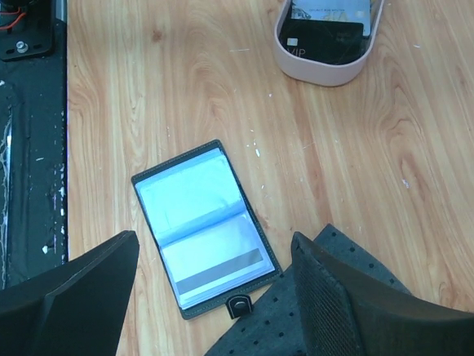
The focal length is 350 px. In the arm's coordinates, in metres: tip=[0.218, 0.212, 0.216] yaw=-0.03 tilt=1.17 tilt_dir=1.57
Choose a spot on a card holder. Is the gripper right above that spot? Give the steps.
Card holder: at (204, 229)
Going straight down, the gripper lands at: (229, 275)
Error right in the picture ≈ -0.025 m
Error up in the picture ≈ 0.045 m
Picture right, in the arm's axes = (cos(yaw), sin(yaw)) = (cos(-0.03), sin(-0.03)) = (1.000, -0.030)
Picture up, in the arm's axes = (-sin(yaw), cos(yaw)) = (0.030, 1.000)
Move = error right × picture right + error up × picture up = -0.025 × (1.000, -0.030) + 0.045 × (0.030, 1.000) = (-0.024, 0.046) m
Target = tip + move = (0.218, 0.212) + (-0.024, 0.046) = (0.194, 0.258) m
Length of the move = √((-0.024)² + 0.046²) = 0.052 m
Lined up (within 0.02 m)? 0.052 ≥ 0.02, so no
